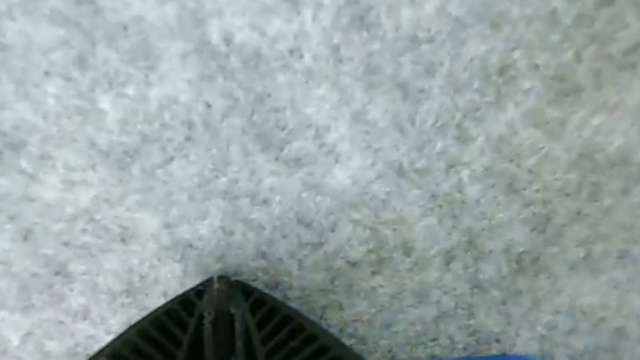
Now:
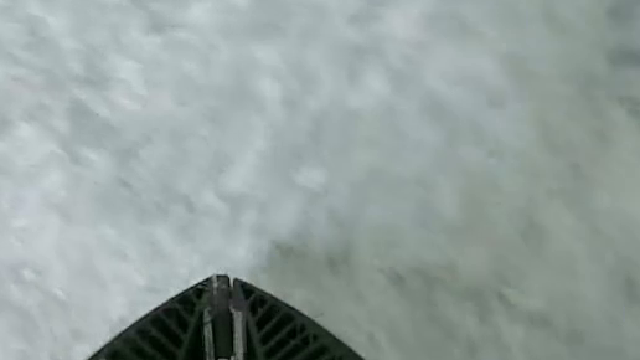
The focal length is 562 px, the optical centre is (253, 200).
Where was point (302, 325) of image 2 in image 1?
on the gripper
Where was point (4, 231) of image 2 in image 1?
out of view
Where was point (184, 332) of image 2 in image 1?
on the gripper
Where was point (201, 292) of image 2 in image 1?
on the gripper
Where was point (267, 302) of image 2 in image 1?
on the gripper
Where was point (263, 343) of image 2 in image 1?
on the gripper
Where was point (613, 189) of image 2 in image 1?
out of view
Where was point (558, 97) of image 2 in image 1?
out of view
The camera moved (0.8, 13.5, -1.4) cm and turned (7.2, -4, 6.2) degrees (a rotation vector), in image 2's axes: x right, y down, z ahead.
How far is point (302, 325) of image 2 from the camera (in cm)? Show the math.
Same point in image 1: it moves with the camera, so can't triangulate
Depth by eye ~ 10.8 cm
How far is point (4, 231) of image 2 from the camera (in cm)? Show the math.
Same point in image 1: out of view, so can't triangulate
Depth by eye ~ 13.9 cm
